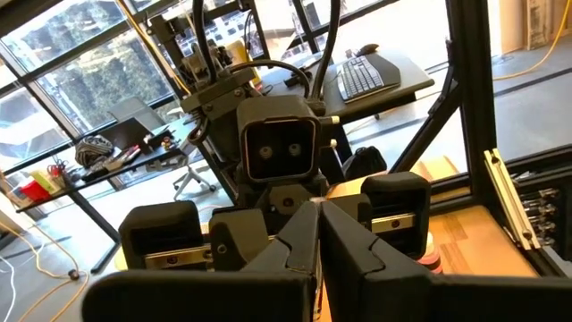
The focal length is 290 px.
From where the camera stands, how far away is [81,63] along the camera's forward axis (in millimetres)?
3273

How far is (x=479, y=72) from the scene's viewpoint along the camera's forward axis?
386 mm

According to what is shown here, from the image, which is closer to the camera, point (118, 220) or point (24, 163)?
point (118, 220)

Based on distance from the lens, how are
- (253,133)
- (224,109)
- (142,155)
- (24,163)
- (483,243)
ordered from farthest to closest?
(24,163)
(142,155)
(483,243)
(224,109)
(253,133)

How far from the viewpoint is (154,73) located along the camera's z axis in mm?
3310

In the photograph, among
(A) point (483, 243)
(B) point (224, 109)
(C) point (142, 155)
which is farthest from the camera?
(C) point (142, 155)

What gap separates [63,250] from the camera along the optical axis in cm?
313.7

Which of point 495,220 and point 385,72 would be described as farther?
point 385,72

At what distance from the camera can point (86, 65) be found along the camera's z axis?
328.7 cm

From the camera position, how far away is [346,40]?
9.590 ft

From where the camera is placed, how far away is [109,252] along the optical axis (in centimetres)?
272.4

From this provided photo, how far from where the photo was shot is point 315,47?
2.888 meters

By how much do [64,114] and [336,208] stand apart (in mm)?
4471

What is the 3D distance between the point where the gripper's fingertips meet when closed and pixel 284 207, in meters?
0.080

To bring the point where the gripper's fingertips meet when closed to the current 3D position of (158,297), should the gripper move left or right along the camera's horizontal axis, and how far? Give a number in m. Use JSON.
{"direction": "left", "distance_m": 0.026}

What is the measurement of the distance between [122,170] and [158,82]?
177.4 cm

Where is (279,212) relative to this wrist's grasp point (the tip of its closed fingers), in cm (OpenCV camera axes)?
(-1.6, 1.2, 7.7)

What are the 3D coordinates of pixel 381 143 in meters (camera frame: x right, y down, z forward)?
(0.751, -0.165, 2.347)

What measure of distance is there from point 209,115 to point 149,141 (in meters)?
2.083

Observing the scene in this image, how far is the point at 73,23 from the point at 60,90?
2.689 feet

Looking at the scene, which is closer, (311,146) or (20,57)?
(311,146)

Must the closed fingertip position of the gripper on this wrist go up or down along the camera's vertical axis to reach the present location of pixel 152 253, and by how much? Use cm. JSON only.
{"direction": "down", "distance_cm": 3.4}

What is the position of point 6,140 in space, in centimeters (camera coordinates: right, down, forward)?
(-355.1, -28.9, 360.8)

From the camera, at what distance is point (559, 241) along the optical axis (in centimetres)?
53.2

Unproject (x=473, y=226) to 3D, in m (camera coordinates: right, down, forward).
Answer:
(0.310, 0.105, 0.481)

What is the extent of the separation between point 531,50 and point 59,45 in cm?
484.6

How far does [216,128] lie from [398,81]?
81.5 cm
